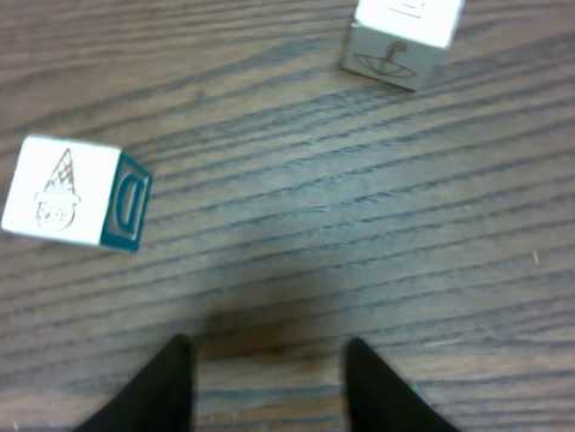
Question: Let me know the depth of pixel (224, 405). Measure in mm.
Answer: 131

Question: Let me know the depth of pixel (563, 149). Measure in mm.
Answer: 146

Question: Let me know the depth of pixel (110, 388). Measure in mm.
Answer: 132

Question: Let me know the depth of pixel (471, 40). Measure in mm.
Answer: 153

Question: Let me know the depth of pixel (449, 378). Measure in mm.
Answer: 133

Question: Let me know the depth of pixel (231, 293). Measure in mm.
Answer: 137

